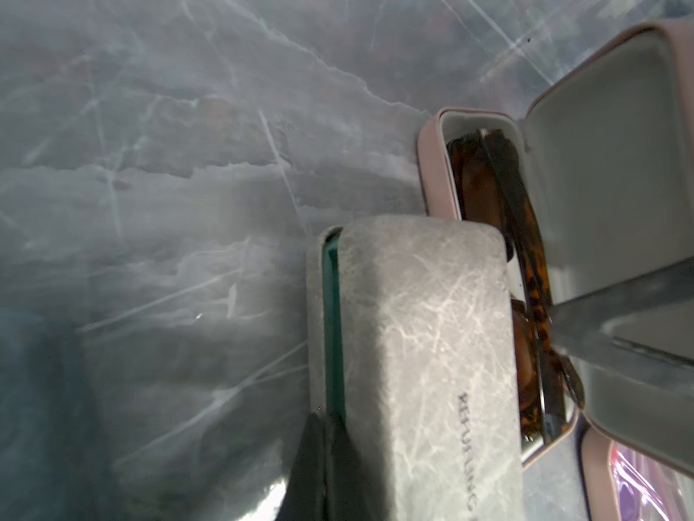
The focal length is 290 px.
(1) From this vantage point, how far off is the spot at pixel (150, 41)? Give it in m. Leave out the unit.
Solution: 0.099
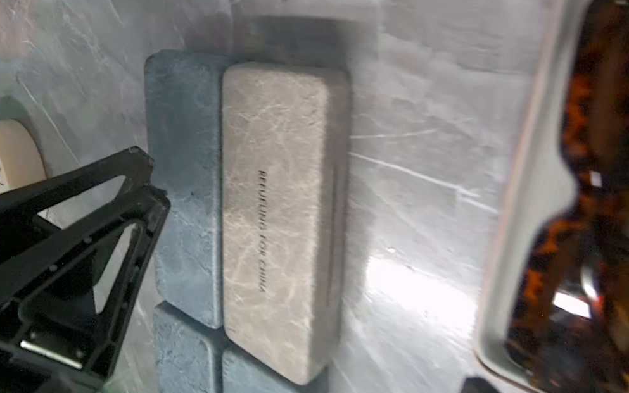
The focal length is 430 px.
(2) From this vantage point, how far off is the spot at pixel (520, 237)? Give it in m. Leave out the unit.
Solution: 0.198
